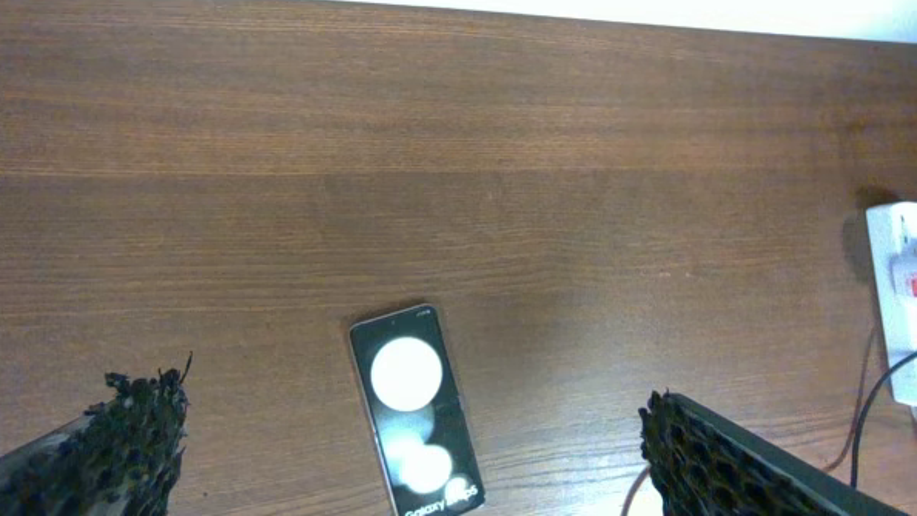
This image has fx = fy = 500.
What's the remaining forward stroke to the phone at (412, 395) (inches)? 8.9
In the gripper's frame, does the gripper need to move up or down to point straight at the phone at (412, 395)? down
